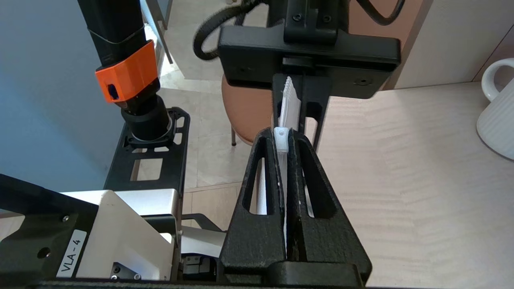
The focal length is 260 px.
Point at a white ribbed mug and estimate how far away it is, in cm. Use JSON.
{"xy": [497, 120], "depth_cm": 32.0}
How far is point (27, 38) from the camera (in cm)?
71.3
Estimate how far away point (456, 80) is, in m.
0.409
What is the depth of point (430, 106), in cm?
38.7
